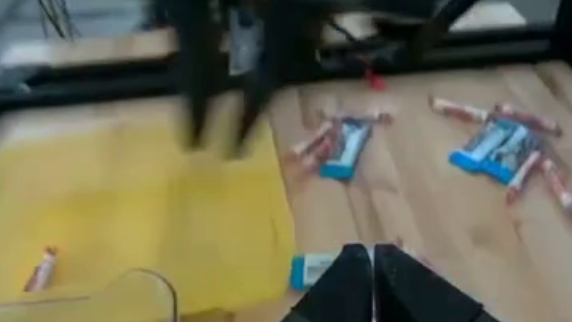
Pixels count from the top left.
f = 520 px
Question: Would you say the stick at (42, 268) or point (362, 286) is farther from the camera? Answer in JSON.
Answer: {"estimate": "stick at (42, 268)"}

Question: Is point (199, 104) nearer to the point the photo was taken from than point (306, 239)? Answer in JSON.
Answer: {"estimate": true}

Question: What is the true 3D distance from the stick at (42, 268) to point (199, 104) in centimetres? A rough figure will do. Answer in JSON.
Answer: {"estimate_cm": 28}

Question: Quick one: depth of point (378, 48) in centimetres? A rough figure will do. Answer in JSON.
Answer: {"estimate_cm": 67}

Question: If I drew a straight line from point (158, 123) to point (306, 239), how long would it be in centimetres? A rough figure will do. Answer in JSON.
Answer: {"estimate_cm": 19}

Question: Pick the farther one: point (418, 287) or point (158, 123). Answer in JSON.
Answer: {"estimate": "point (158, 123)"}

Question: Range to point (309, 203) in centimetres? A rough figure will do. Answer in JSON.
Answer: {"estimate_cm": 50}

